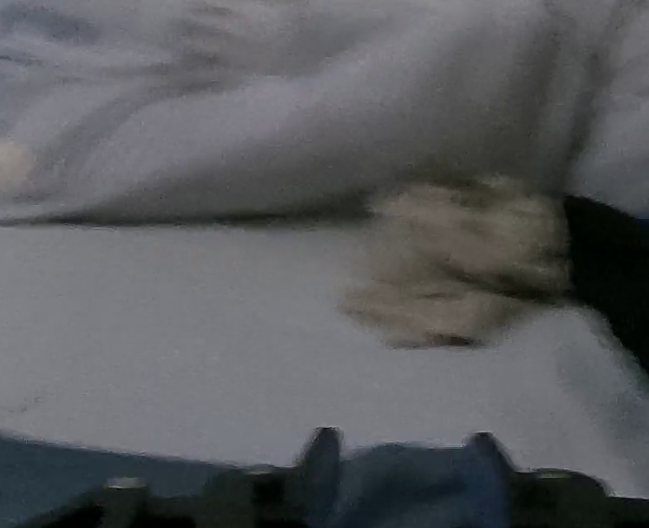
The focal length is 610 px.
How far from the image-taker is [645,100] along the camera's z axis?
26.73 inches

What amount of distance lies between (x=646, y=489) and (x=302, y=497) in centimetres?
24.8

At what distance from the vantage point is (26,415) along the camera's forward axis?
0.981 feet

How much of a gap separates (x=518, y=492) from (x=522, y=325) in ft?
1.250

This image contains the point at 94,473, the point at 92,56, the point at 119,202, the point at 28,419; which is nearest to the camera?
the point at 94,473

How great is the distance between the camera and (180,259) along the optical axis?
0.531 metres

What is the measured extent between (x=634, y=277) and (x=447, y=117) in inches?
15.12

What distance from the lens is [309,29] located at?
829mm

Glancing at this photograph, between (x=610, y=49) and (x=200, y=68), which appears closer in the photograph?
(x=610, y=49)

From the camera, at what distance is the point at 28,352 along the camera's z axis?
35.8 cm

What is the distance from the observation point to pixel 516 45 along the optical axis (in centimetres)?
65.5

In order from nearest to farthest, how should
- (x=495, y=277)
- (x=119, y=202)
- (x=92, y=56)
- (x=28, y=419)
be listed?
(x=28, y=419) < (x=495, y=277) < (x=119, y=202) < (x=92, y=56)

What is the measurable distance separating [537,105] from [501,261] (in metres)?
0.310

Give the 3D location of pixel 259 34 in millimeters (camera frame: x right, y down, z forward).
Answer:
(-95, -317, 821)

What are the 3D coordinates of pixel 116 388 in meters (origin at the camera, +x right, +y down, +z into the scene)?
(-0.119, 0.068, 0.333)

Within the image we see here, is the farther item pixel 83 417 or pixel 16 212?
pixel 16 212

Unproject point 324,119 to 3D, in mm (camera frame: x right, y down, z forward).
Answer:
(-1, -144, 612)

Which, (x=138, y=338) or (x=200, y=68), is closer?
(x=138, y=338)

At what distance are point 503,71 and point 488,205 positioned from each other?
18.8 cm

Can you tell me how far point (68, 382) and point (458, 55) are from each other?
20.21 inches

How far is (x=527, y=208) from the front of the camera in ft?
1.822

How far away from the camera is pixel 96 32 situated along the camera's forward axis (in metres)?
0.803

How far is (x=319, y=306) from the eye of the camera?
463mm
